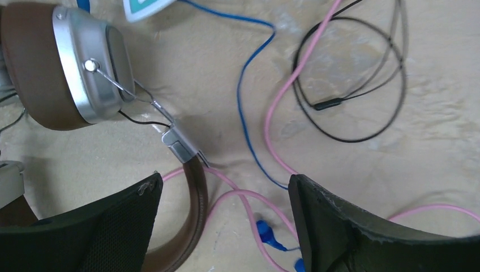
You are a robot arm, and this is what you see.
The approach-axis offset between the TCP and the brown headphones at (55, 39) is 4.0 centimetres.
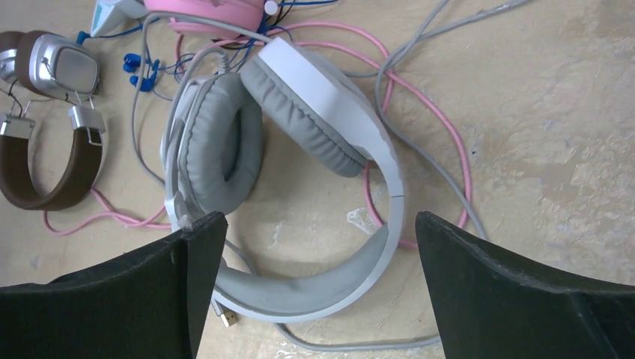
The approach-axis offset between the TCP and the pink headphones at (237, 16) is 19.7 centimetres.
